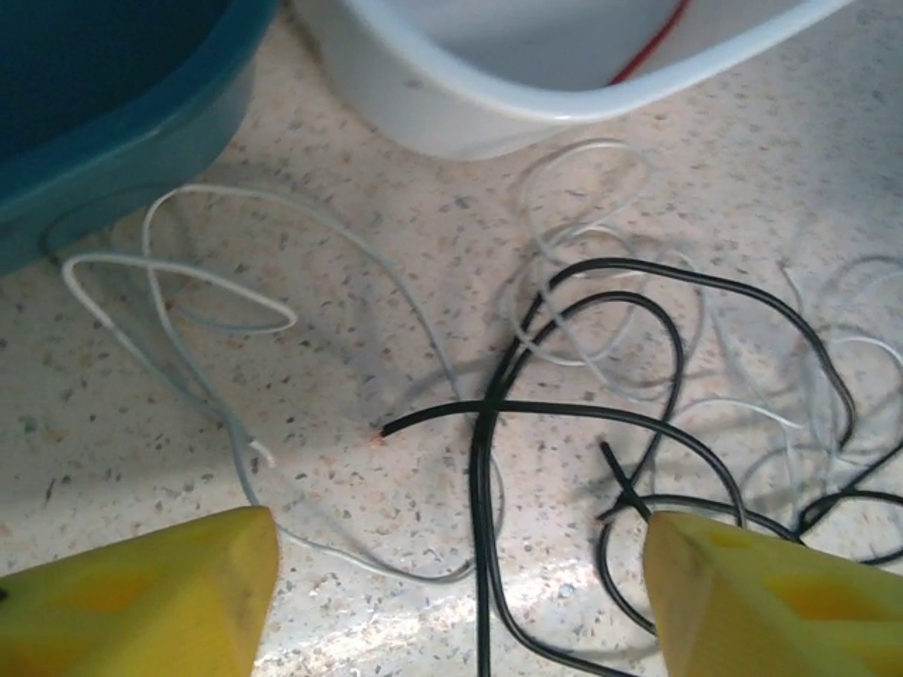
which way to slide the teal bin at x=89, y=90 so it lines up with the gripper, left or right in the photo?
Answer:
Right.
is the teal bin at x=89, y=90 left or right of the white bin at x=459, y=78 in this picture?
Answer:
Left.
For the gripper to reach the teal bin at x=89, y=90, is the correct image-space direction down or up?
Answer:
Up.
